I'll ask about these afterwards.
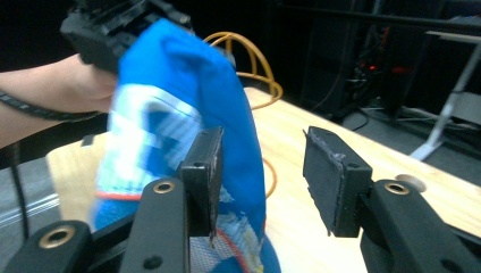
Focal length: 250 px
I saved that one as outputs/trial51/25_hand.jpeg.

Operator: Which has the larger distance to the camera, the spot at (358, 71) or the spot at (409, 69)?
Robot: spot at (358, 71)
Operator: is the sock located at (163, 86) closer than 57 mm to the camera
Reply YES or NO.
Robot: NO
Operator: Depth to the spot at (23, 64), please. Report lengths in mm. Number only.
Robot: 1013
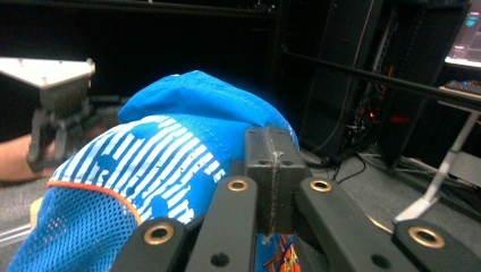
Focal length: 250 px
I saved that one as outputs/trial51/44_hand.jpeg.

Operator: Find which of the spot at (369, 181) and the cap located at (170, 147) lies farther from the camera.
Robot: spot at (369, 181)
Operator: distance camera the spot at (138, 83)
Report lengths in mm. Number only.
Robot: 1261
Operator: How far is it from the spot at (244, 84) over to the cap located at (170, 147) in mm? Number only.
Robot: 1549
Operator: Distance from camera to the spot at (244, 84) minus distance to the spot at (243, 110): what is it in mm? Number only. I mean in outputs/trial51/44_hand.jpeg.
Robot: 1487
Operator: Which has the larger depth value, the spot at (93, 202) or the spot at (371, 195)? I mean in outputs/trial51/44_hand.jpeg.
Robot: spot at (371, 195)
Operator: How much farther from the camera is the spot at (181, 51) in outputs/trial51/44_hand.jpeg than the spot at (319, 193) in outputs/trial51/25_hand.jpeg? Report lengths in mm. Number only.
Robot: 1217
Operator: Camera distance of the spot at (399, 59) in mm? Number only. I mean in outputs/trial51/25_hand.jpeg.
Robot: 1622
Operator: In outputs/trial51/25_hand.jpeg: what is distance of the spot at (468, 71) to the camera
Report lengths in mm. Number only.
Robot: 1295
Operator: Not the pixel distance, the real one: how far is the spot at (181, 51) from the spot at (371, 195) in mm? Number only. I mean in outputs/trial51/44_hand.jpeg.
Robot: 1451
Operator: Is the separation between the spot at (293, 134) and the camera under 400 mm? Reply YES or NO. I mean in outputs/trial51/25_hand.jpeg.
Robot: NO
